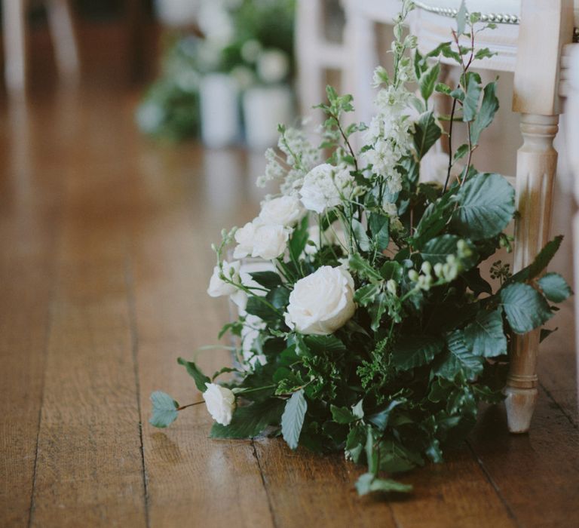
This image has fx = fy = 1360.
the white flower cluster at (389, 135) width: 0.05 m
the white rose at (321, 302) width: 0.08 m
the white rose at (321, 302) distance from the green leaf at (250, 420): 0.16 m
